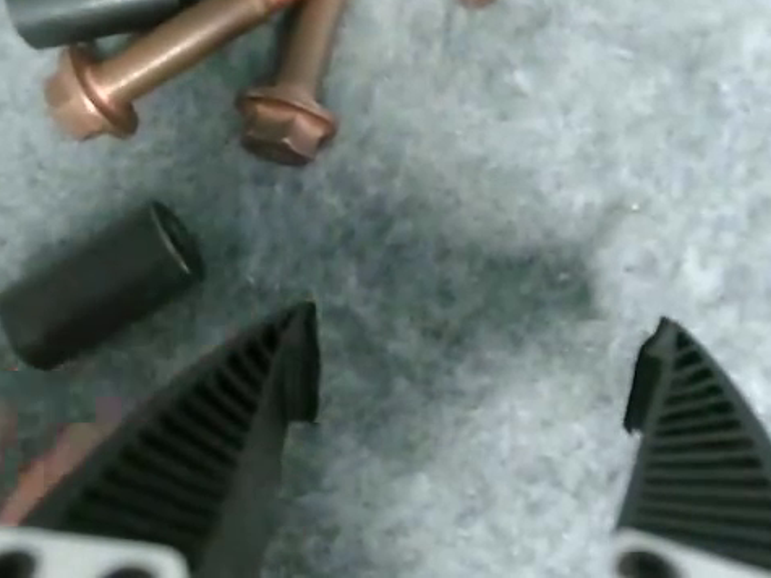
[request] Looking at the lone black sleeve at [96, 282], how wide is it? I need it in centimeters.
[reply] 1.8
